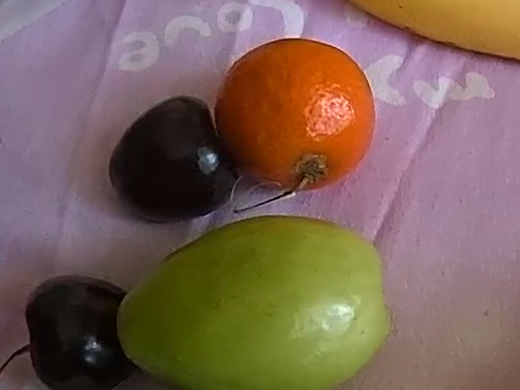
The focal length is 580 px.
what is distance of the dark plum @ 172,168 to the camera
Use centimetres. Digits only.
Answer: 13.0
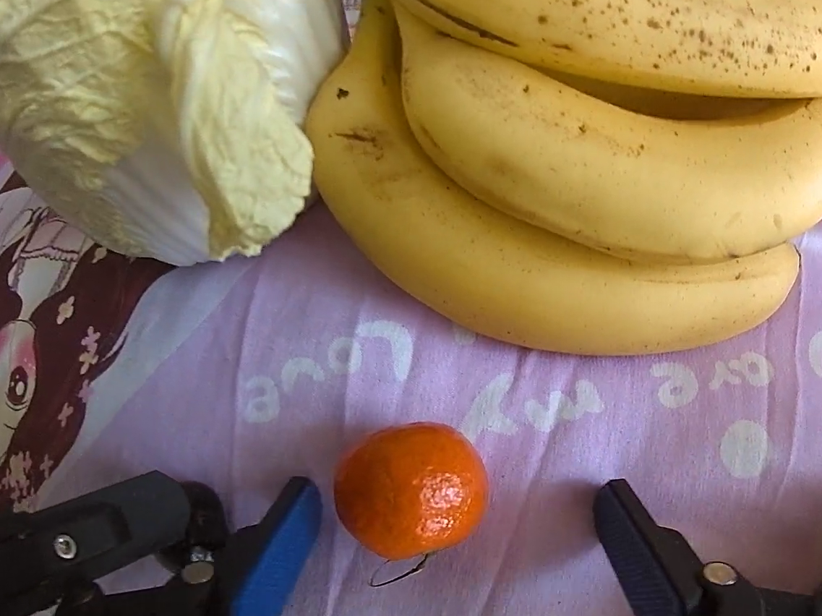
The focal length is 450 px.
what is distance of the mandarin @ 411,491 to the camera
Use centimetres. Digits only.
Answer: 9.3
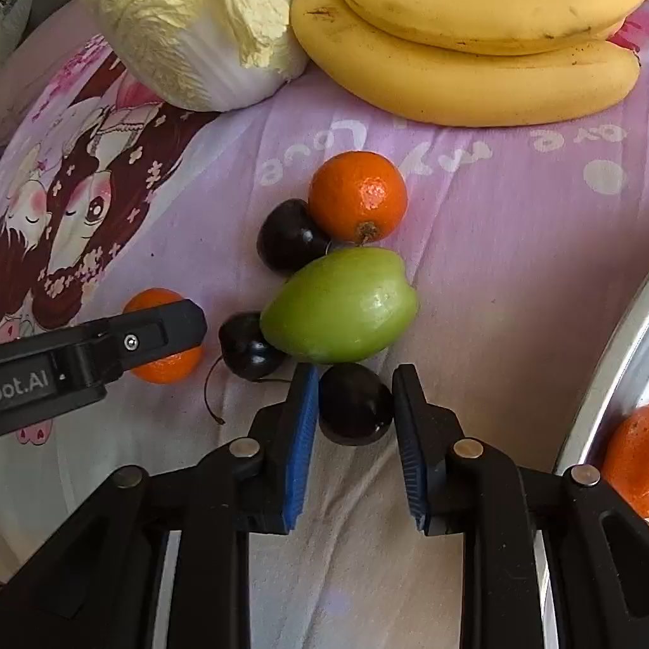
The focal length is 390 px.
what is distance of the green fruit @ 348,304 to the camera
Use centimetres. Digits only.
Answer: 12.2
